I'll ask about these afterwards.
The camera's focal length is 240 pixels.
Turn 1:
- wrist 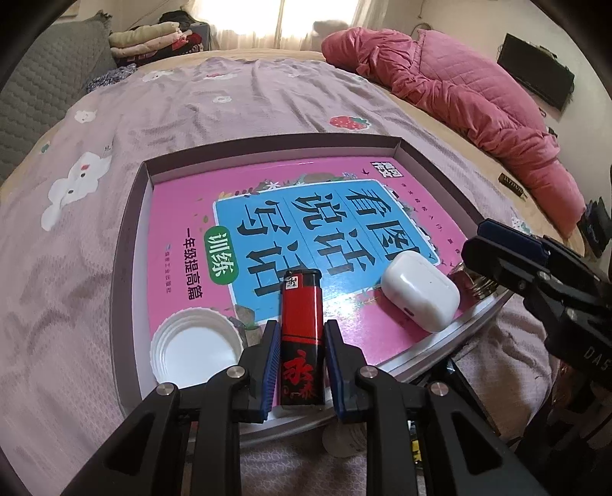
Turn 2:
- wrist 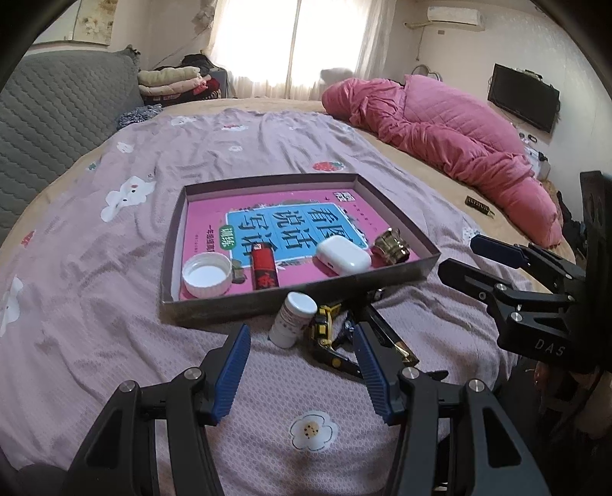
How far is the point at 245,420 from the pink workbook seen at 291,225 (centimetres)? roughly 23.6 cm
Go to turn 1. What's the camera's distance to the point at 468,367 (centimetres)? Maybe 13.8 cm.
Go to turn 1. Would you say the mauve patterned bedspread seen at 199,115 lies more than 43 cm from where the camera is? Nope
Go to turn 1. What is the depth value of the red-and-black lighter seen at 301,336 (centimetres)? It's 11.7 cm away.
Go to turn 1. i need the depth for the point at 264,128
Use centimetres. 27.6 cm, roughly.
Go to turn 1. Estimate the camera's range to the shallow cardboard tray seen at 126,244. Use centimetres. Roughly 12.4 cm.
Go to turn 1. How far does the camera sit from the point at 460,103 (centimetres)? Its depth is about 45.6 cm.
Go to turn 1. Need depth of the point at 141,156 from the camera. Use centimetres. Looks like 21.9 cm.
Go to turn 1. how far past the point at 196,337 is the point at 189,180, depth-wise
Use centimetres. Roughly 8.3 cm farther from the camera.
